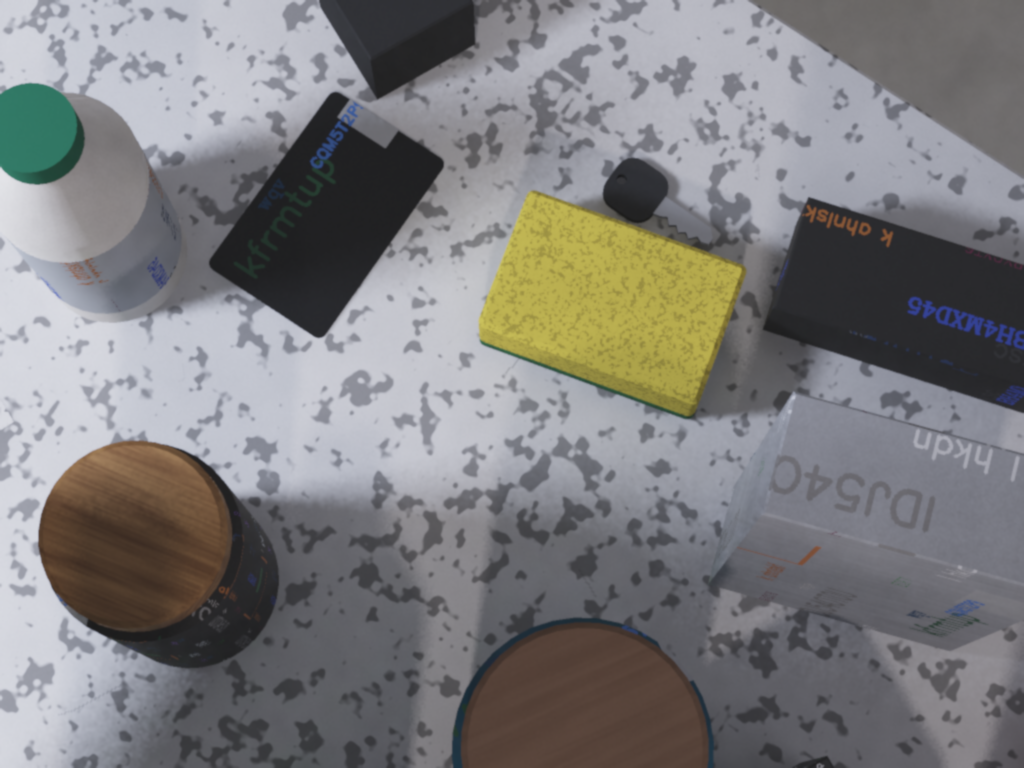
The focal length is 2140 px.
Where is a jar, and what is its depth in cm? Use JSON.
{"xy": [158, 554], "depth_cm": 66.5}
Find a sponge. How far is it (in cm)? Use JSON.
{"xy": [610, 304], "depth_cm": 78.7}
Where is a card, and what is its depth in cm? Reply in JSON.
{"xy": [326, 214], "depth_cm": 82.7}
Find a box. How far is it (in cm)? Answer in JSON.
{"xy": [878, 525], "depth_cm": 62.3}
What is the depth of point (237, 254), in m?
0.82
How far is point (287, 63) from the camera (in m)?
0.84
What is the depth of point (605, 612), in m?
0.80
